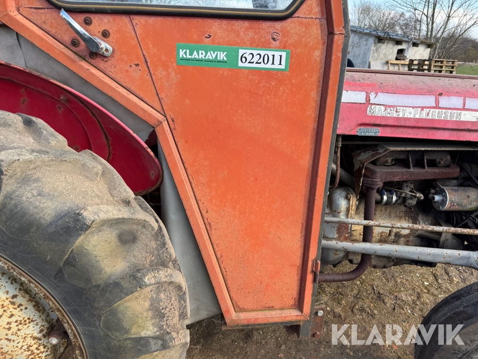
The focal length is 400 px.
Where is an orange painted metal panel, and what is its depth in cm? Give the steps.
Position in the image: (246, 146)
Edges: (227, 21), (271, 308)
Apparent size = √((271 − 227)² + (308 − 21)²) = 290 px
Real size ≈ 85.7 cm
Depth = focal length × real size ÷ apparent size = 400 × 85.7 ÷ 290 = 118.2 cm
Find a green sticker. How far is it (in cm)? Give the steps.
Position in the image: (232, 57)
Edges: (176, 53), (288, 60)
Apparent size = √((288 − 176)² + (60 − 53)²) = 112 px
Real size ≈ 31.4 cm
Depth = focal length × real size ÷ apparent size = 400 × 31.4 ÷ 112 = 112.1 cm
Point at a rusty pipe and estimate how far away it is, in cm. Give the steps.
Position in the image: (365, 238)
Edges: (343, 281), (376, 188)
Apparent size = √((376 − 343)² + (281 − 188)²) = 99 px
Real size ≈ 37.8 cm
Depth = focal length × real size ÷ apparent size = 400 × 37.8 ÷ 99 = 152.7 cm
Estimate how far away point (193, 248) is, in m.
1.251
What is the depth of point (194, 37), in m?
1.090
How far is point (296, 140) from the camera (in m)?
1.189
